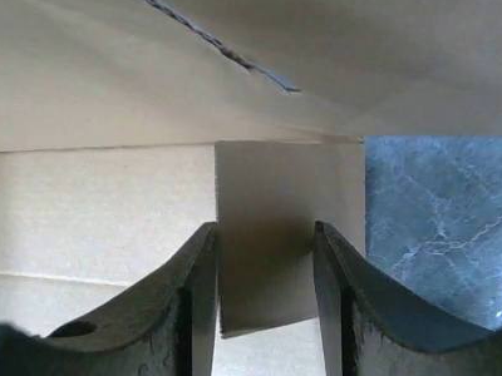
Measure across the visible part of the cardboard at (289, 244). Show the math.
Actual size ≈ 5.4 cm
Edges: (289, 144), (289, 322)
Size in pixels = 322 - 144 = 178 px
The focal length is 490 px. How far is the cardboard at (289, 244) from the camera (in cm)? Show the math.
Depth = focal length * actual size / size in pixels = 490 * 5.4 / 178 = 14.9 cm
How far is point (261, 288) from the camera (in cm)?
14.3
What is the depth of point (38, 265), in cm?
22.7
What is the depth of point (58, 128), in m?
0.198
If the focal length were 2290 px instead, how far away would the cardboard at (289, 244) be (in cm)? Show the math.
Depth = focal length * actual size / size in pixels = 2290 * 5.4 / 178 = 69.5 cm
